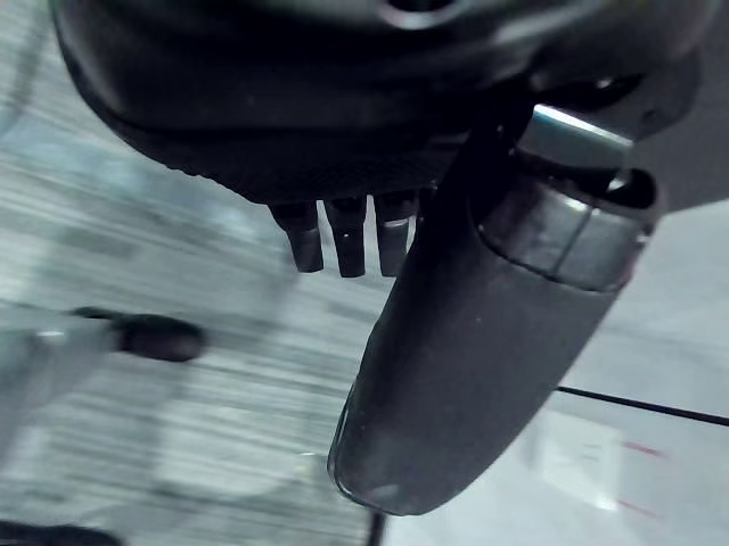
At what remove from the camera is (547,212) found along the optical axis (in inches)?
1.90

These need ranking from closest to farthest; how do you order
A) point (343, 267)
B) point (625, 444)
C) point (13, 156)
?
1. point (343, 267)
2. point (625, 444)
3. point (13, 156)

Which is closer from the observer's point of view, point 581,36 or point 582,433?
point 581,36

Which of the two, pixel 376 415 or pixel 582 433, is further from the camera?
pixel 582 433

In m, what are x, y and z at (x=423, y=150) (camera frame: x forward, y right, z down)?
(0.064, 0.008, -0.025)

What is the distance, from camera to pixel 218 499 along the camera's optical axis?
0.599m

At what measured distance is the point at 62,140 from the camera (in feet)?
1.750

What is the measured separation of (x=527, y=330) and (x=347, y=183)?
0.158ft

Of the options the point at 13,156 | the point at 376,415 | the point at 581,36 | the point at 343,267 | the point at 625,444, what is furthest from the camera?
the point at 13,156

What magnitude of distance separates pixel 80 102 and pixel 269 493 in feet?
2.401

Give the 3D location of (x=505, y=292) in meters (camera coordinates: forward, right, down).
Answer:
(0.055, 0.020, 0.001)

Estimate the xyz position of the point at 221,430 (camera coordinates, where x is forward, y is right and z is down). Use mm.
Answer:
(605, -279, 250)

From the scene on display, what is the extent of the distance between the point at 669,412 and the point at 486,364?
0.415 meters

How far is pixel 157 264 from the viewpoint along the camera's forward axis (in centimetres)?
57.7

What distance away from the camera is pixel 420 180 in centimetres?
7.6

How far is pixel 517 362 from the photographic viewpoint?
62mm

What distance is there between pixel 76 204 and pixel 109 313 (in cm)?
17.8

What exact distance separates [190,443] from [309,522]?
27.0cm

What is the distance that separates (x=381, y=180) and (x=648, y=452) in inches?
17.19

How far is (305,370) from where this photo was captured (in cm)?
66.7

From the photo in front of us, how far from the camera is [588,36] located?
4.2cm

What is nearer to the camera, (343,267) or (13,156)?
(343,267)

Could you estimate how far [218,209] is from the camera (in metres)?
0.617
